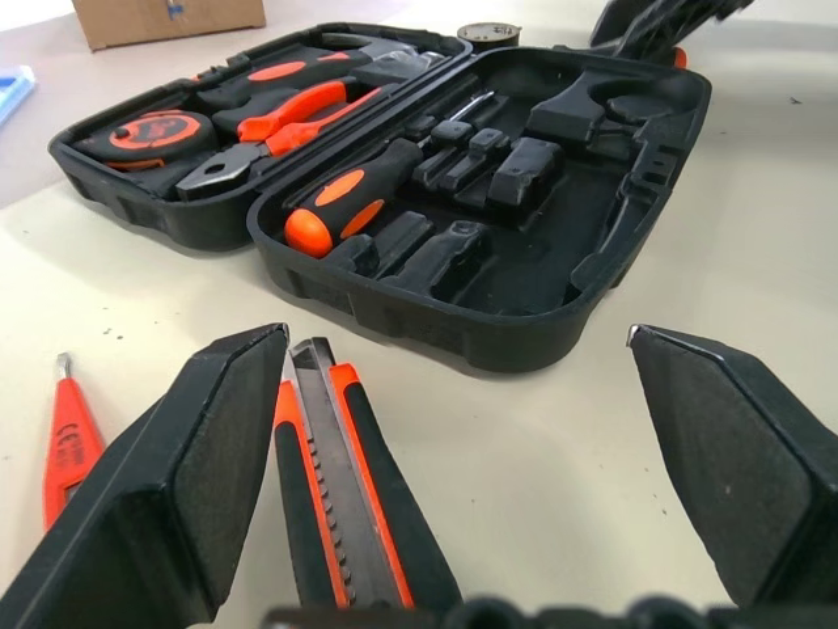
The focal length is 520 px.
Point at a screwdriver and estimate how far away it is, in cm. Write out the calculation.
Position in the image: (345, 203)
Edges: (346, 172), (376, 214)
Span in pixels = √((376 − 346)² + (214 − 172)²) = 52 px
Actual span ≈ 2.2 cm
Depth = focal length × actual span / span in pixels = 520 × 2.2 / 52 = 22.0 cm
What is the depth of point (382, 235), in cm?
20.7
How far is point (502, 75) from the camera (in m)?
0.32
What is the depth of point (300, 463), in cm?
13.8
